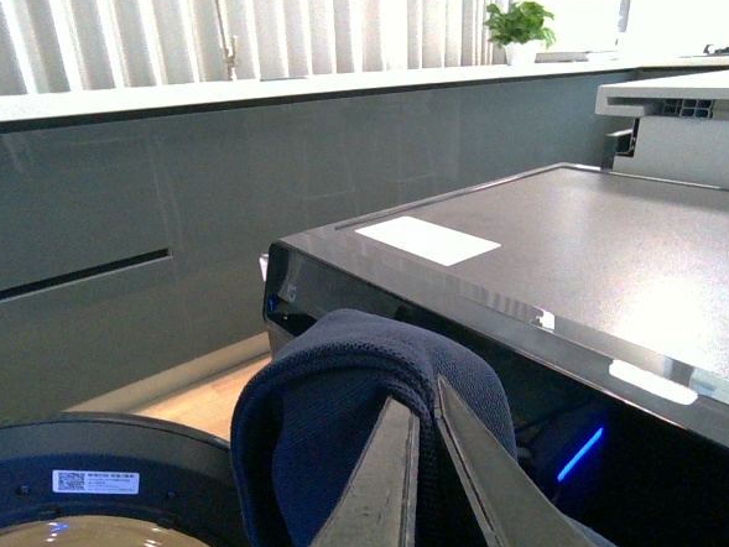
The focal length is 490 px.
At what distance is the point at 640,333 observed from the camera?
0.309 m

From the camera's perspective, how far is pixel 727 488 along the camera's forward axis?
8.32 inches

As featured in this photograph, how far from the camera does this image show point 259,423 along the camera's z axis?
4.48 inches

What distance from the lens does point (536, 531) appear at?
0.204ft

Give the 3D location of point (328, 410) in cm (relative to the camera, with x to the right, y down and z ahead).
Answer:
(-0.7, 2.8, 10.1)

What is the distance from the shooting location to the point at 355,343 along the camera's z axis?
0.323 feet

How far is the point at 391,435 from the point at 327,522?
20 millimetres

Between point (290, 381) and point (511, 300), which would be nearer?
point (290, 381)

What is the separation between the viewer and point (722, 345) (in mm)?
293

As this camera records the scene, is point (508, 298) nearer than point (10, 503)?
Yes

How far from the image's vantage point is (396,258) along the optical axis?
0.439m

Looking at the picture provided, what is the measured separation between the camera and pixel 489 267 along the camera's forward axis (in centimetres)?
41.5

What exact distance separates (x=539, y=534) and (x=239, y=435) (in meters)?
0.076

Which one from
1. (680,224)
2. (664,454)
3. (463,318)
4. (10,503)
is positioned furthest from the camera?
(680,224)

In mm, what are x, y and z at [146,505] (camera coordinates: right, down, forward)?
(-218, 232, 488)

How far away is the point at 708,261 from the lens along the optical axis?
415mm

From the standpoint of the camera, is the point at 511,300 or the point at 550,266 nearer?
the point at 511,300

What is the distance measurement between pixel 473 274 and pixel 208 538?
1.250ft

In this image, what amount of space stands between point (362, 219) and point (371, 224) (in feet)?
0.074

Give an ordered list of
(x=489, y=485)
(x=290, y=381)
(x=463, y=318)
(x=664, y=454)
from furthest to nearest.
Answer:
(x=463, y=318) > (x=664, y=454) > (x=290, y=381) > (x=489, y=485)

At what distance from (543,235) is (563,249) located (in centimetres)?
3.8

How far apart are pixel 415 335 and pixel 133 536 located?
501mm

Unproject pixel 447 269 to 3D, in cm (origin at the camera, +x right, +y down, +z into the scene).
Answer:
(6.9, -0.4, 41.3)
